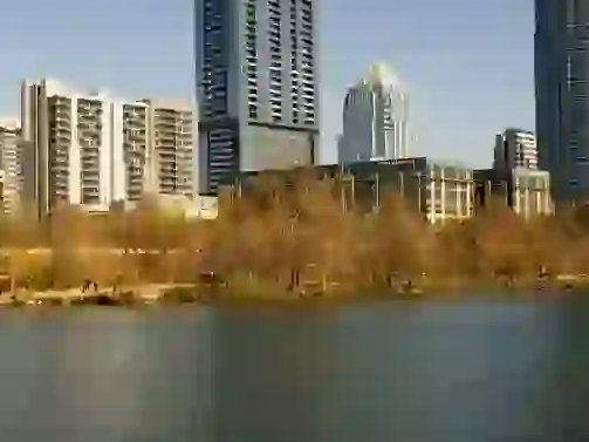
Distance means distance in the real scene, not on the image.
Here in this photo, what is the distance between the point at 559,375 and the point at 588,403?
6812 millimetres

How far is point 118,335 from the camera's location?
59.8m

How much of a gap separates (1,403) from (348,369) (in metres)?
12.4

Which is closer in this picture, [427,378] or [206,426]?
[206,426]

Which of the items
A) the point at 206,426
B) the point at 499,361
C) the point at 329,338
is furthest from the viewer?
the point at 329,338

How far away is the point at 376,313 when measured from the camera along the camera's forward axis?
7712 centimetres

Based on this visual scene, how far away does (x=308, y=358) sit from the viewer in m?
48.1

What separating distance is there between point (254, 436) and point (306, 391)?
328 inches

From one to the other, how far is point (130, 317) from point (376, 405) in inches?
1644

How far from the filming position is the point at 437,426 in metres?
30.9

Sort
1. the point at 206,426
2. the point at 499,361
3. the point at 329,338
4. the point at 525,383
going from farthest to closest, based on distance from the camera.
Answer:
1. the point at 329,338
2. the point at 499,361
3. the point at 525,383
4. the point at 206,426

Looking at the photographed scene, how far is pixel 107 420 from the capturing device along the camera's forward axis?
104 ft

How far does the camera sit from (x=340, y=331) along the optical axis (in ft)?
205

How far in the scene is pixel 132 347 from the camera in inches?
2087

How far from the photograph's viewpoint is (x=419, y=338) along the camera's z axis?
57.4m

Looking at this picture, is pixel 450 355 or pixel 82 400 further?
pixel 450 355

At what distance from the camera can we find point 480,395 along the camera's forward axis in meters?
36.5

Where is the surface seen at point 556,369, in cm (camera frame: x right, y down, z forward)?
(782, 446, 4358)

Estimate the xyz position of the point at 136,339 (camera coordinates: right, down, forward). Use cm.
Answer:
(-638, 479, 5756)

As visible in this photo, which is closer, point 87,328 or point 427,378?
point 427,378

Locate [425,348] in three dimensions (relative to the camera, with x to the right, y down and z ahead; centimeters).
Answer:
(467, 458, 5178)

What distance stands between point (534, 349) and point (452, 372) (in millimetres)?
9123

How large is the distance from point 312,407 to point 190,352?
1696cm
